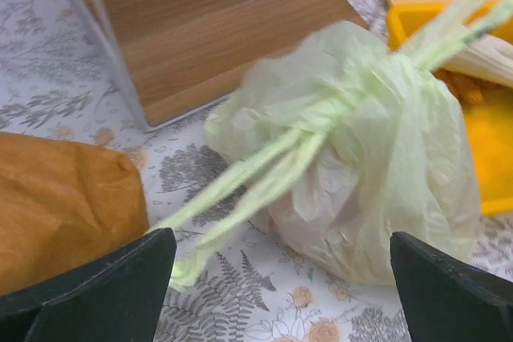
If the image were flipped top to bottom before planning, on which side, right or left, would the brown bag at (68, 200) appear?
left
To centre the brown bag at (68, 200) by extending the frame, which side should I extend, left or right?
left
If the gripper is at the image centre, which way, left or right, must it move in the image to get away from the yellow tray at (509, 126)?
left
